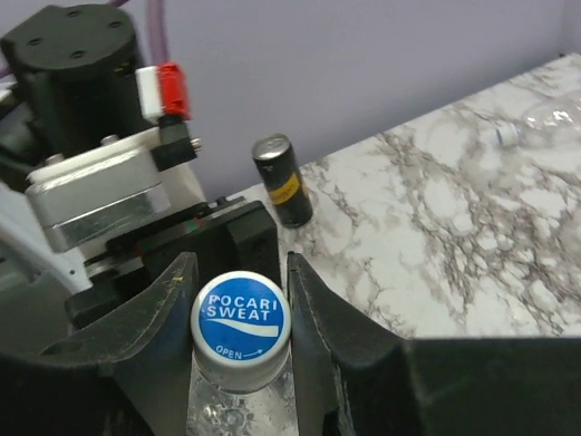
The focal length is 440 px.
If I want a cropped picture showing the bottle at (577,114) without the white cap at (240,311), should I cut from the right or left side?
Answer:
Left
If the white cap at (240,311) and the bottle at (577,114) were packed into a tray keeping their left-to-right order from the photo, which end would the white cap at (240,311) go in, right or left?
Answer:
Left
